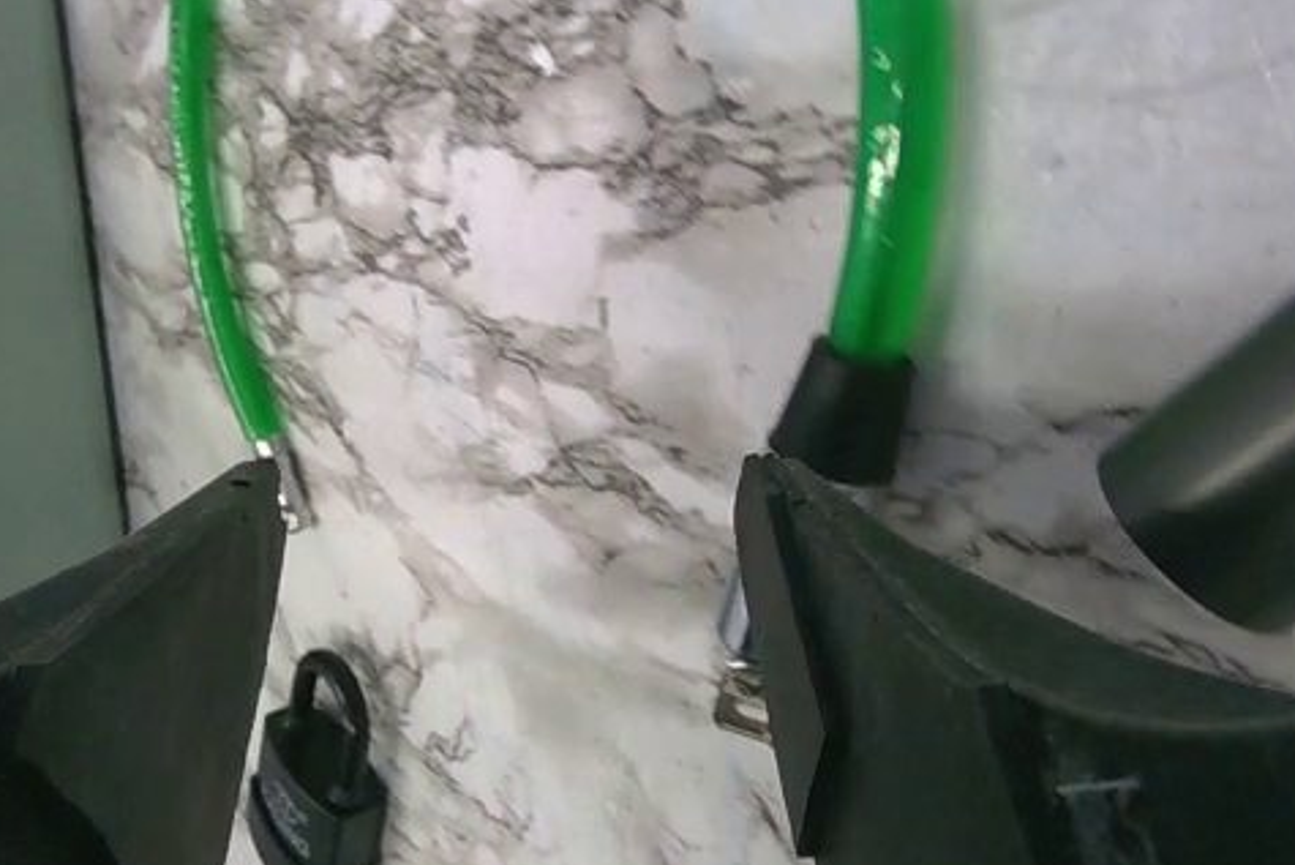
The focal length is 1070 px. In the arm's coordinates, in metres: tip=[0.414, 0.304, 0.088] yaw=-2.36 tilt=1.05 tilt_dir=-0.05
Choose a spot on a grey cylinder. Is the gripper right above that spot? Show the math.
Grey cylinder: at (1269, 487)
Going straight down, the gripper lands at: (763, 421)
Error right in the picture ≈ 0.080 m
Error up in the picture ≈ 0.009 m (measured in the arm's xy plane; from this camera angle, the point appears below the landing spot)
Picture right, in the arm's axes = (cos(yaw), sin(yaw)) = (cos(-2.36), sin(-2.36)) = (-0.710, -0.704)
Picture up, in the arm's axes = (-sin(yaw), cos(yaw)) = (0.704, -0.710)
Move = error right × picture right + error up × picture up = 0.080 × (-0.710, -0.704) + 0.009 × (0.704, -0.710) = (-0.050, -0.063) m
Target = tip + move = (0.414, 0.304) + (-0.050, -0.063) = (0.364, 0.241) m
Length of the move = √((-0.050)² + (-0.063)²) = 0.080 m
Lined up (within 0.02 m)? 0.080 ≥ 0.02, so no
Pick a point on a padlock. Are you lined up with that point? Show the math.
Padlock: at (317, 795)
Going straight down, the gripper lands at: (763, 421)
Error right in the picture ≈ -0.180 m
Error up in the picture ≈ -0.156 m
Picture right, in the arm's axes = (cos(yaw), sin(yaw)) = (cos(-2.36), sin(-2.36)) = (-0.710, -0.704)
Picture up, in the arm's axes = (-sin(yaw), cos(yaw)) = (0.704, -0.710)
Move = error right × picture right + error up × picture up = -0.180 × (-0.710, -0.704) + (-0.156) × (0.704, -0.710) = (0.018, 0.237) m
Target = tip + move = (0.414, 0.304) + (0.018, 0.237) = (0.432, 0.541) m
Length of the move = √(0.018² + 0.237²) = 0.238 m
Lined up (within 0.02 m)? 0.238 ≥ 0.02, so no
